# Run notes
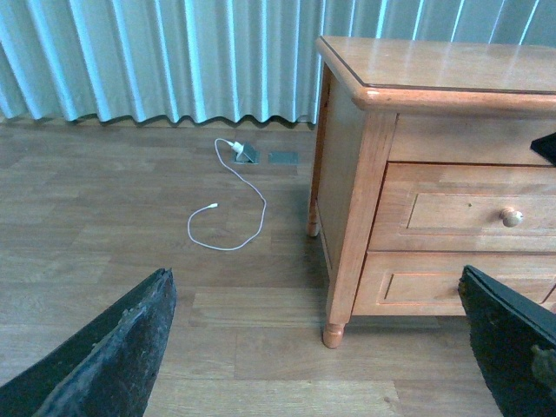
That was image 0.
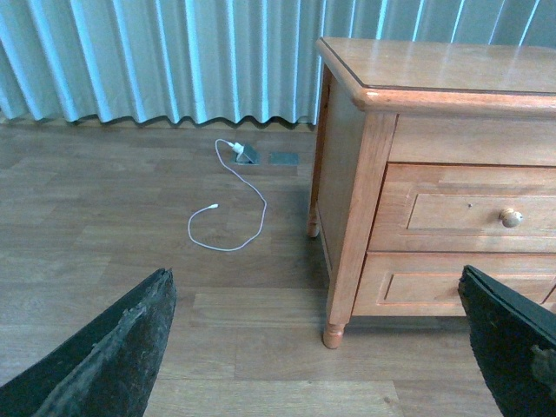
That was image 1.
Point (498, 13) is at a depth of one hundred forty-one centimetres.
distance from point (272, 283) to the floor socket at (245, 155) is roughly seventy-one centimetres
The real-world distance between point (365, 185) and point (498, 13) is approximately one hundred forty-six centimetres.
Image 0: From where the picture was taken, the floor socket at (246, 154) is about one hundred forty-two centimetres away.
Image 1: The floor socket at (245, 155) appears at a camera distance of one hundred forty-one centimetres.
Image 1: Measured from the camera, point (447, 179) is forty-six centimetres away.
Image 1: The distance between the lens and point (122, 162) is one hundred thirty-seven centimetres.
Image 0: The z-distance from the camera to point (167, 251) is ninety-four centimetres.
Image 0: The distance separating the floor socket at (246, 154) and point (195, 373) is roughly ninety-five centimetres.
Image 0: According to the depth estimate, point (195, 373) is sixty-five centimetres from the camera.
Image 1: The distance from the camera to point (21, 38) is one hundred forty-six centimetres.
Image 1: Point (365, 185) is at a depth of forty-six centimetres.
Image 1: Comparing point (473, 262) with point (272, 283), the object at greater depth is point (272, 283).
